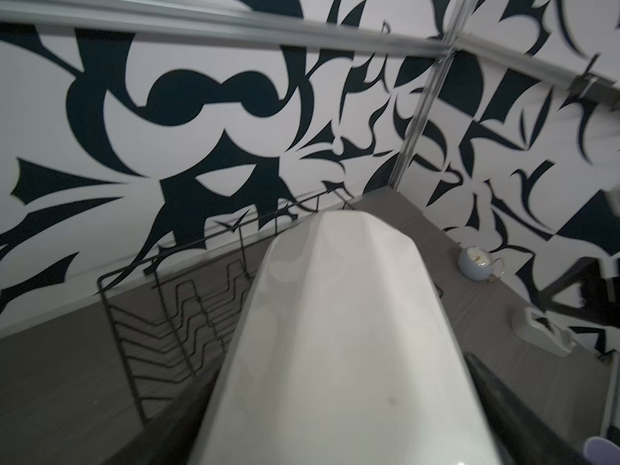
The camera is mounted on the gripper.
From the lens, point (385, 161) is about 84.9 cm away.
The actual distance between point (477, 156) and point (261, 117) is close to 60.2 cm.
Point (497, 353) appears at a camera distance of 51.9 cm.
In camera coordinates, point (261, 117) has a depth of 50.9 cm.
